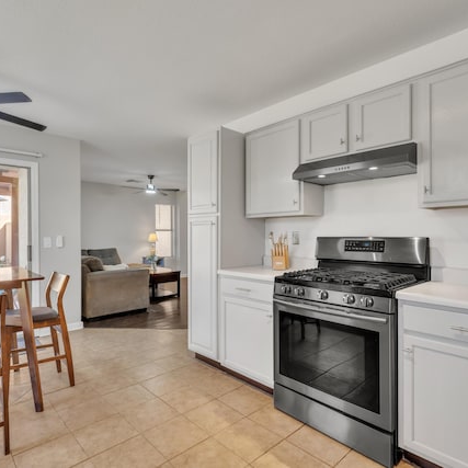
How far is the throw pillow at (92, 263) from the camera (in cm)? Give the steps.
Endpoints: (81, 263), (102, 263)
True size ≈ 30.3 cm
Size in pixels = 102 − 81 = 21 px
Focal length ≈ 320 px
Depth = focal length × true size / size in pixels = 320 × 30.3 / 21 = 461.7 cm
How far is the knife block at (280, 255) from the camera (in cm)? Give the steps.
Endpoints: (280, 244), (280, 270)
True size ≈ 23.1 cm
Size in pixels = 270 − 244 = 26 px
Depth = focal length × true size / size in pixels = 320 × 23.1 / 26 = 284.3 cm
